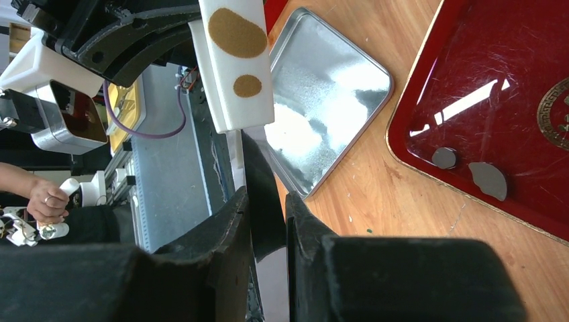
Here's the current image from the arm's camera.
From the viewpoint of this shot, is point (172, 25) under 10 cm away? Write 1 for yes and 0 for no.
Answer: 0
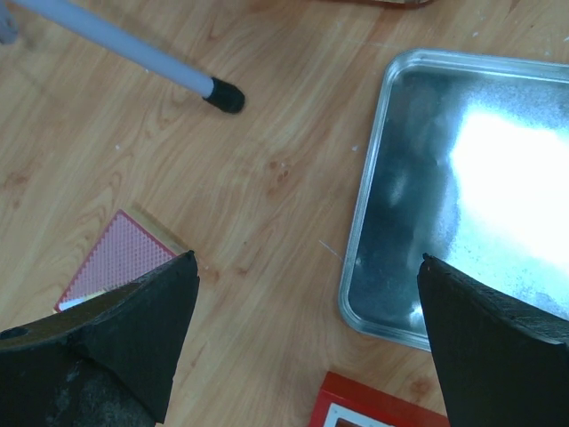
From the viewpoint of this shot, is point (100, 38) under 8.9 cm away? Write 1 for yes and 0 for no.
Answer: 0
